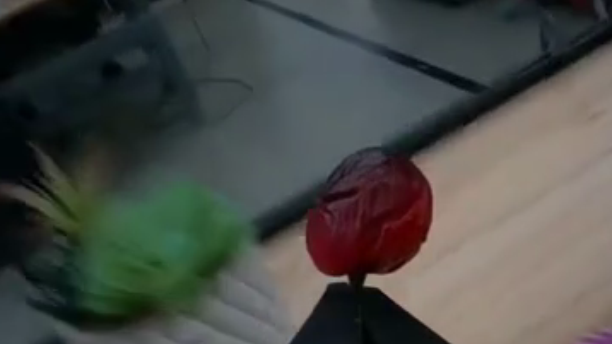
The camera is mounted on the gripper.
Question: Are the camera and point [341, 134] separated by more than 6 m? True or false?
Answer: false

Question: If I'm looking through this camera, how far away is point [117, 71]? I need it in meters. Reply in plain English.
Answer: Measured from the camera, point [117, 71] is 3.56 m away.

Question: Looking at this photo, is point [469, 40] or point [600, 74] farther from where the picture was taken? Reply in plain English.
Answer: For point [469, 40] versus point [600, 74], the deeper object is point [469, 40].

Question: Estimate how far point [117, 71] lies from point [400, 71] in the physical scene. I need it in meters. Reply in plain English.
Answer: distance from point [400, 71] to point [117, 71] is roughly 1.88 m

Question: Depth ordering question: point [11, 77] in front of point [364, 2] relative to the camera? True or false?
Answer: true

